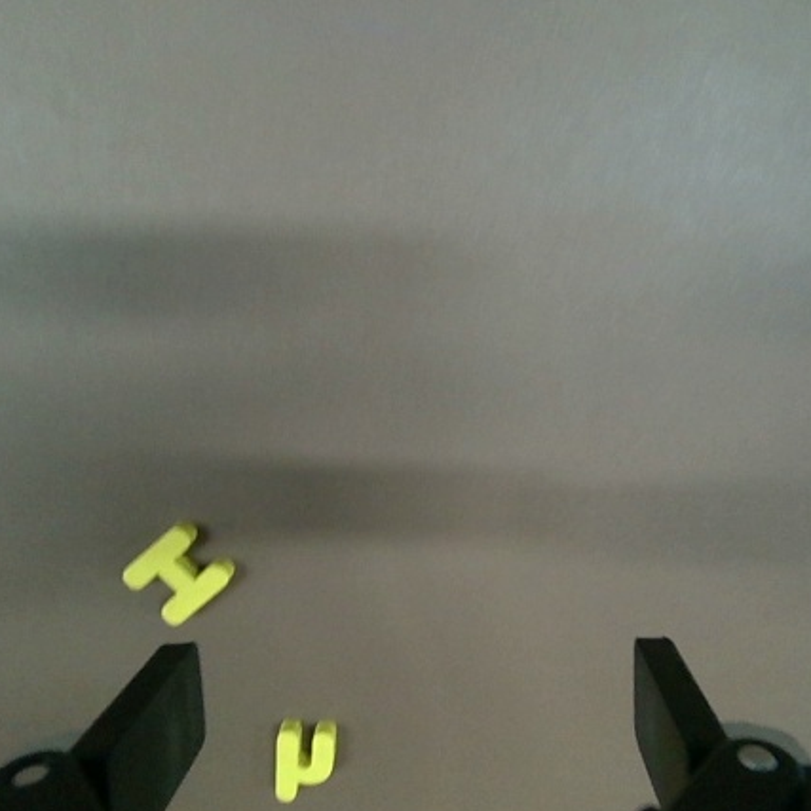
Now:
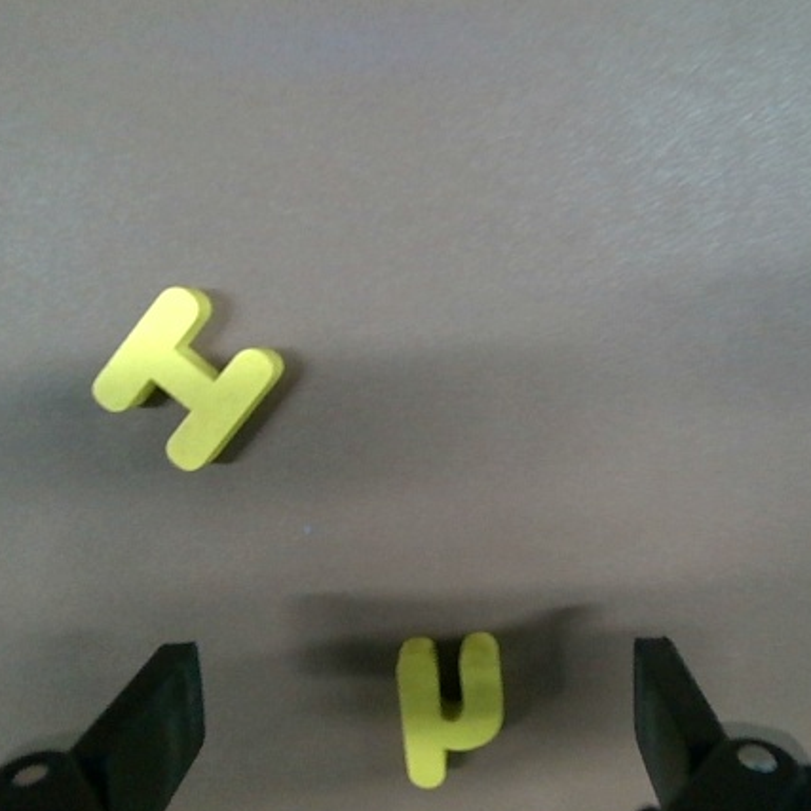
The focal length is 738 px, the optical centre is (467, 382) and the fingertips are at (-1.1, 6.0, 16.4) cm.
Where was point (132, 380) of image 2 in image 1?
[146, 574]
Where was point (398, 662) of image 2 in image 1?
[278, 732]
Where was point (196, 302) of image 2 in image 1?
[189, 538]
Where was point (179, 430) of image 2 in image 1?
[170, 602]
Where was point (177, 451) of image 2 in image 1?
[168, 614]
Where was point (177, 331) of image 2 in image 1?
[176, 553]
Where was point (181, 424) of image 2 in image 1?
[171, 599]
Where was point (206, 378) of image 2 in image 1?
[189, 579]
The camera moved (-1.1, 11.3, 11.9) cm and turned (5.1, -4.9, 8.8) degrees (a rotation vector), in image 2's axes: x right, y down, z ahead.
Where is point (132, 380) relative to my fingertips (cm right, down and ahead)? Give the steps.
In image 1: (146, 574)
Lens distortion: small
Corrected for the turn = (146, 574) rotated by (-5.1, 4.9, -8.8) degrees = (248, 681)
Parallax in y = 681 - 380 = 301 px
Pixels from centre = 681 - 382 = 299 px
Depth = (focal length × move down - pixels from centre × move ahead) / parallax = (738 × 11.3 - 299 × 11.9) / 301 = (8339.4 - 3558.1) / 301 = 4781.3 / 301 = 15.9 cm
Right of the camera = (x - centre x) × depth / focal length = (132 - 467) × 15.9 / 738 = -7.2 cm
Down from the camera = (y - centre y) × depth / focal length = (380 - 382) × 15.9 / 738 = 0.0 cm
From the fingertips = (right, down, depth) - fingertips = (-7.2, 0.0, 15.9) - (-1.1, 6.0, 16.4) = (-6.1, -6.0, -0.5) cm
Is that point where the fingertips would close? no
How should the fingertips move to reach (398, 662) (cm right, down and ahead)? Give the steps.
In image 1: (278, 732)
Lens distortion: small
Corrected for the turn = (278, 732) rotated by (-5.1, 4.9, -8.8) degrees = (398, 831)
Parallax in y = 831 - 662 = 169 px
Pixels from centre = 831 - 382 = 449 px
Depth = (focal length × move down - pixels from centre × move ahead) / parallax = (738 × 11.3 - 449 × 11.9) / 169 = (8339.4 - 5343.1) / 169 = 2996.3 / 169 = 17.7 cm
Right of the camera = (x - centre x) × depth / focal length = (398 - 467) × 17.7 / 738 = -1.7 cm
Down from the camera = (y - centre y) × depth / focal length = (662 - 382) × 17.7 / 738 = 6.7 cm
From the fingertips = (right, down, depth) - fingertips = (-1.7, 6.7, 17.7) - (-1.1, 6.0, 16.4) = (-0.6, 0.7, 1.3) cm
Is that point where the fingertips would close? maybe
